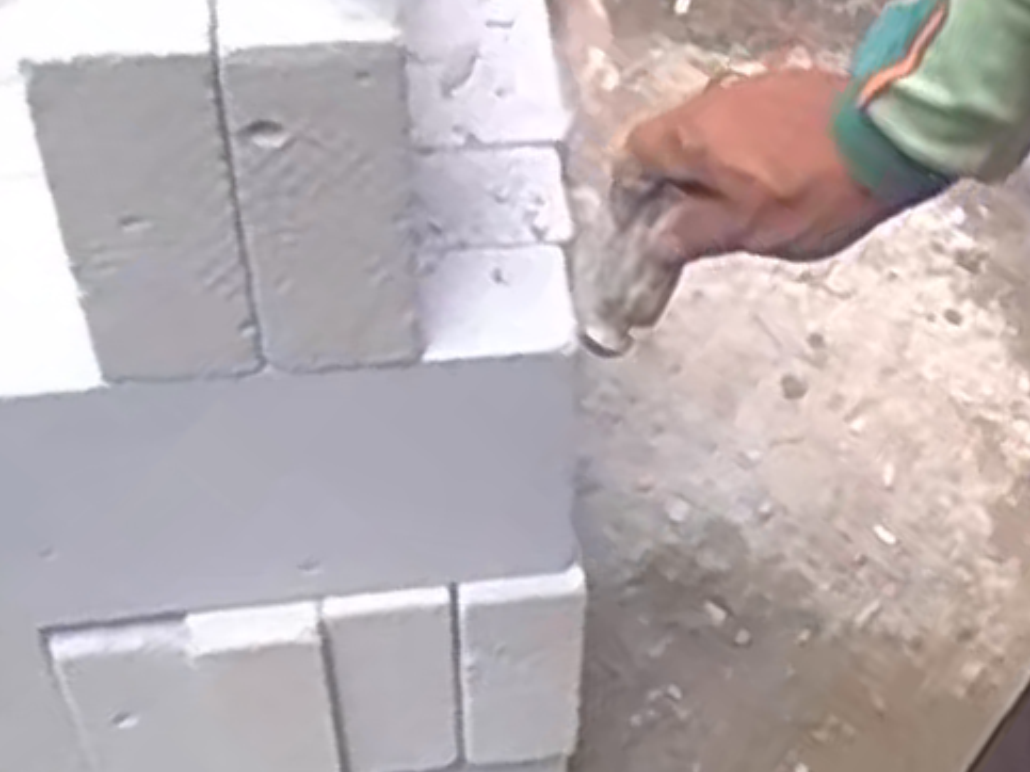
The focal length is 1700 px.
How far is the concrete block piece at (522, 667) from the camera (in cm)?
100.6
